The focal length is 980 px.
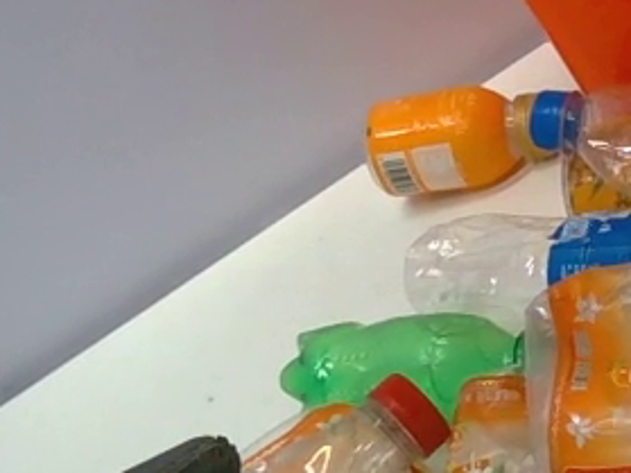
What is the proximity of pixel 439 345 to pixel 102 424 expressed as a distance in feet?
1.038

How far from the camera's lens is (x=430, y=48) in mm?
727

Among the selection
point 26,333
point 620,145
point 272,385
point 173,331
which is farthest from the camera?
point 26,333

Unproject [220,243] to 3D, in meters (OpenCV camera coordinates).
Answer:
(-0.067, 0.007, 0.780)

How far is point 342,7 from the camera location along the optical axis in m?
0.702

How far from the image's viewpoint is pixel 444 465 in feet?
1.475

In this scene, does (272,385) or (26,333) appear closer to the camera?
(272,385)

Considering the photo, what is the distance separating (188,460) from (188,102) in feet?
1.973

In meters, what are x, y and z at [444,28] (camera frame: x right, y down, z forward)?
(0.094, -0.149, 0.720)

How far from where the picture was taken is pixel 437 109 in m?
0.622

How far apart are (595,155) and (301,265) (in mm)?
281

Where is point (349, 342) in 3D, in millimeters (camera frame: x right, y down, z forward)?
(19, 56, 521)

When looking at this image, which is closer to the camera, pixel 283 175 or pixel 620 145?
pixel 620 145

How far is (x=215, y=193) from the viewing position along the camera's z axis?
0.759 meters

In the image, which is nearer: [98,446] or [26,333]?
[98,446]

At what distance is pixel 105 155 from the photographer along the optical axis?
731 millimetres

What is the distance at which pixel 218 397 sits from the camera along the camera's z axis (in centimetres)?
65.4

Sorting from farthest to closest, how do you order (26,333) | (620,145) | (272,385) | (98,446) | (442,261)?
(26,333) > (98,446) > (272,385) > (442,261) > (620,145)

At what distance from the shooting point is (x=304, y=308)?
66.5cm

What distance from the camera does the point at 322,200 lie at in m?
0.741

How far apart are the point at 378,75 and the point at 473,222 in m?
0.232

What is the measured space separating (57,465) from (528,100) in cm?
39.9

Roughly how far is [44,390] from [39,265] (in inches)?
3.83
